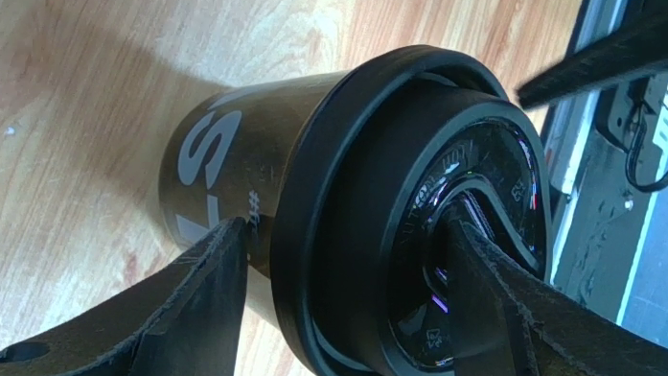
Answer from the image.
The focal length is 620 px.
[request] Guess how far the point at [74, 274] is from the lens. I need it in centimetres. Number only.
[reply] 20
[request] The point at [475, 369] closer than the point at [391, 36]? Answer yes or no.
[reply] yes
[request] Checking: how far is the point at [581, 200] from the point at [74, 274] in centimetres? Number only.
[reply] 31
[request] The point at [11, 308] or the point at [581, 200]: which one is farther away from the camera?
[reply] point at [581, 200]
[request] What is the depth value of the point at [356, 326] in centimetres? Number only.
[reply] 13
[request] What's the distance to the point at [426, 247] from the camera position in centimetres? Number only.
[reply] 14
